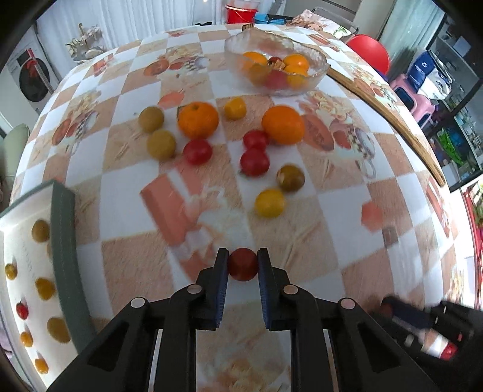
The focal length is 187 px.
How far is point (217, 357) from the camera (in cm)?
10.3
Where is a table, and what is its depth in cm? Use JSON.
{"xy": [347, 217], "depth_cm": 14.6}
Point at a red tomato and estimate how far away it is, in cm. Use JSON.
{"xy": [242, 264], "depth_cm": 11.0}
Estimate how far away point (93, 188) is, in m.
0.136
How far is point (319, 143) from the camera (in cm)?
17.0
